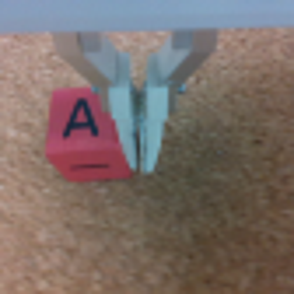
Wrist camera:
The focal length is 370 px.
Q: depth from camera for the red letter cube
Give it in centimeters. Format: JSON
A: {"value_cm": 16.2}
